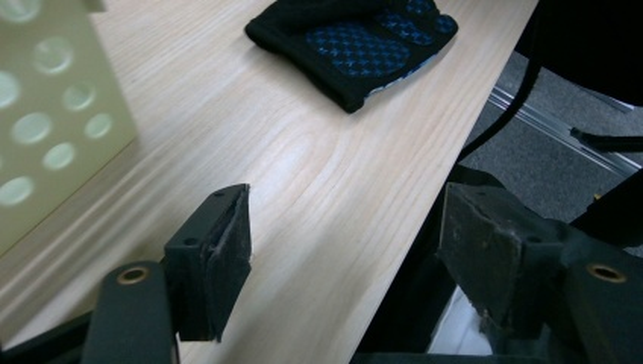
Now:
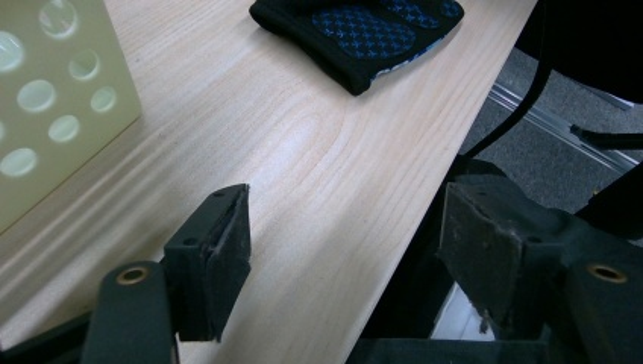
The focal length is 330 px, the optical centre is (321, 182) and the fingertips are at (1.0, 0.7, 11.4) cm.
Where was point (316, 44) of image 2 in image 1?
[309, 64]
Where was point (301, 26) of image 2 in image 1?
[295, 46]
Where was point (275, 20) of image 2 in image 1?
[269, 40]
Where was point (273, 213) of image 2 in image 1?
[267, 234]
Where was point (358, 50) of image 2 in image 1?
[352, 69]
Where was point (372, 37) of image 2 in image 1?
[366, 55]
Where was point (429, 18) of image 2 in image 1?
[423, 35]
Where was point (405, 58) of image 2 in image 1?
[399, 75]
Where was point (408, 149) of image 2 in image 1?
[402, 166]
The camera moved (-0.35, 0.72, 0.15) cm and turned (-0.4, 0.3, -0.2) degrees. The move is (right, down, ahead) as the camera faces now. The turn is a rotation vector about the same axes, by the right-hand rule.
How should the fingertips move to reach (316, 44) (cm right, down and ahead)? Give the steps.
In image 1: (309, 64)
Lens distortion: small
With the camera's turn undone = (309, 64) rotated by (0.4, -0.3, 0.2) degrees = (308, 61)
Parallax in y = 61 - 44 = 17 px
Pixels from centre = 61 - 182 = -121 px
Depth = (focal length × move down - pixels from centre × move ahead) / parallax = (330 × 0.72 - (-121) × 0.15) / 17 = (237.6 - (-18.15)) / 17 = 255.75 / 17 = 15.0 cm
Right of the camera = (x - centre x) × depth / focal length = (316 - 321) × 15.0 / 330 = -0.2 cm
Down from the camera = (y - centre y) × depth / focal length = (44 - 182) × 15.0 / 330 = -6.3 cm
Offset = (right, down, depth) - fingertips = (-0.2, -6.3, 15.0) - (1.0, 0.7, 11.4) = (-1.2, -7.0, 3.6) cm
Would the fingertips close on that exact spot? no
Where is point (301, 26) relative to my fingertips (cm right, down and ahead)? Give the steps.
In image 1: (295, 46)
Lens distortion: small
With the camera's turn undone = (295, 46) rotated by (0.4, -0.3, 0.2) degrees = (294, 43)
Parallax in y = 43 - 26 = 17 px
Pixels from centre = 43 - 182 = -139 px
Depth = (focal length × move down - pixels from centre × move ahead) / parallax = (330 × 0.72 - (-139) × 0.15) / 17 = (237.6 - (-20.85)) / 17 = 258.45 / 17 = 15.2 cm
Right of the camera = (x - centre x) × depth / focal length = (301 - 321) × 15.2 / 330 = -0.9 cm
Down from the camera = (y - centre y) × depth / focal length = (26 - 182) × 15.2 / 330 = -7.2 cm
Offset = (right, down, depth) - fingertips = (-0.9, -7.2, 15.2) - (1.0, 0.7, 11.4) = (-1.9, -7.9, 3.8) cm
Would the fingertips close on that exact spot? no
